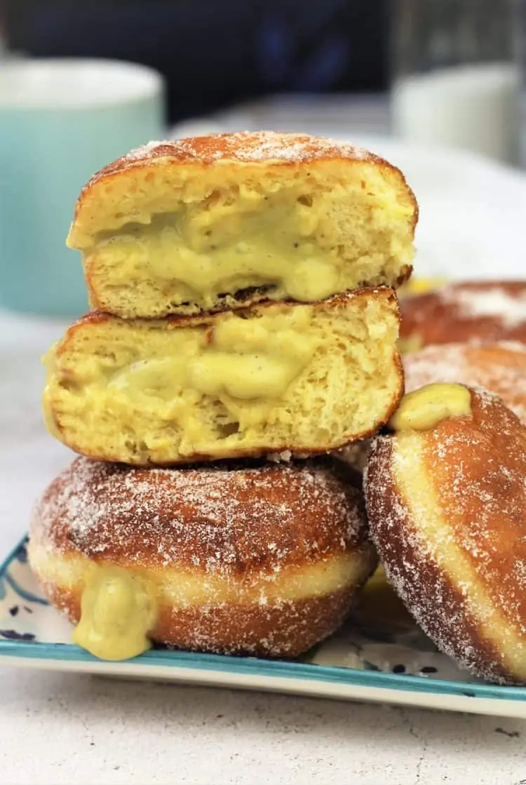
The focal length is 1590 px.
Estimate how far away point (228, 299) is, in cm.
37.8
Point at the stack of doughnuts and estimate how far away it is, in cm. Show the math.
Pixel: (221, 391)
Edges: (170, 643), (276, 137)
Span in the image = sqrt((276 - 170)^2 + (643 - 137)^2) = 517 px
Real span ≈ 12.3 cm
Distance from the camera = focal length * real span / span in the image = 1590 * 12.3 / 517 = 37.8 cm
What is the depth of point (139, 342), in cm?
38.1
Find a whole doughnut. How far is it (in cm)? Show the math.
Pixel: (210, 549)
Edges: (31, 528), (373, 568)
Span in the image = sqrt((373 - 31)^2 + (568 - 528)^2) = 344 px
Real span ≈ 7.9 cm
Distance from the camera = focal length * real span / span in the image = 1590 * 7.9 / 344 = 36.5 cm
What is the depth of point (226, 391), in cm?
37.9
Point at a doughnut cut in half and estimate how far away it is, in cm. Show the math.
Pixel: (226, 380)
Edges: (44, 402), (399, 361)
Span in the image = sqrt((399 - 44)^2 + (402 - 361)^2) = 357 px
Real span ≈ 8.5 cm
Distance from the camera = focal length * real span / span in the image = 1590 * 8.5 / 357 = 37.9 cm
